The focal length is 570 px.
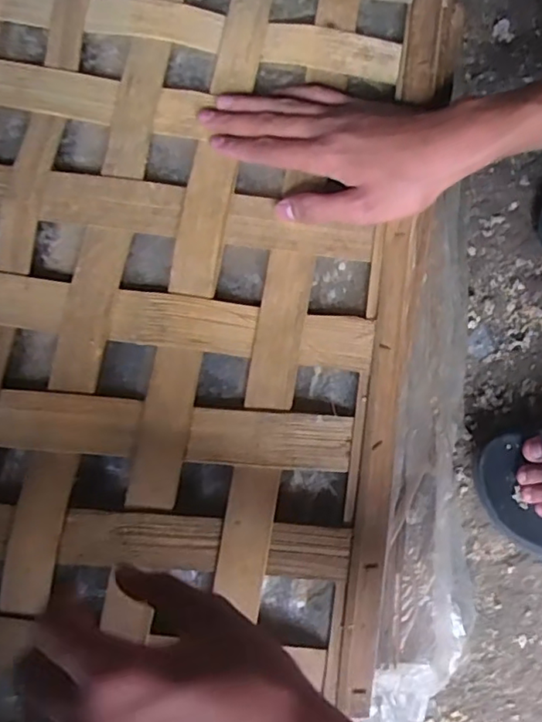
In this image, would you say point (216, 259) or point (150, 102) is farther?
point (150, 102)

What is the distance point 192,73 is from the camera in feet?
1.51

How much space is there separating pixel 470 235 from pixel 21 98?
384 millimetres

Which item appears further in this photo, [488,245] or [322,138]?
[488,245]

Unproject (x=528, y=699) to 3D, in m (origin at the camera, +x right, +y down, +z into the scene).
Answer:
(0.216, 0.283, 0.436)

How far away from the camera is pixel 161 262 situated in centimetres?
42.8

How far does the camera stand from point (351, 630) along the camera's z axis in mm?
342

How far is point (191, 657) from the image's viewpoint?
0.25 m

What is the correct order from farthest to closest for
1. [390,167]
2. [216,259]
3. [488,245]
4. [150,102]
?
[488,245] > [150,102] > [216,259] > [390,167]

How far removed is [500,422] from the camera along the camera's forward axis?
19.38 inches

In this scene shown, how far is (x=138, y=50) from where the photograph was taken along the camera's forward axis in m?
0.46

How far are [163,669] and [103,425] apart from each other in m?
0.18

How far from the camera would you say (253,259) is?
1.354 feet

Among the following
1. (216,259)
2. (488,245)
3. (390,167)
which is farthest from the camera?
(488,245)

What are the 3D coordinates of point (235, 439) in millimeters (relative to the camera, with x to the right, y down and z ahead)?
(-18, 52, 383)

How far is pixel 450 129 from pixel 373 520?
254 millimetres

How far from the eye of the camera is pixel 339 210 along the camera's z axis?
378 mm

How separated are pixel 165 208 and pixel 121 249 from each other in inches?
1.62

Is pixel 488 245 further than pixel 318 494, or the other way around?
pixel 488 245

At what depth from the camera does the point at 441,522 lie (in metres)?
0.40

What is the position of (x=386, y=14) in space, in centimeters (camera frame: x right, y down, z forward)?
(9.5, -26.9, 44.2)

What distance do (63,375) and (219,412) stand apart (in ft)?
0.36

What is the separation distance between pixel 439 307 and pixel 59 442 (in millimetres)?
283
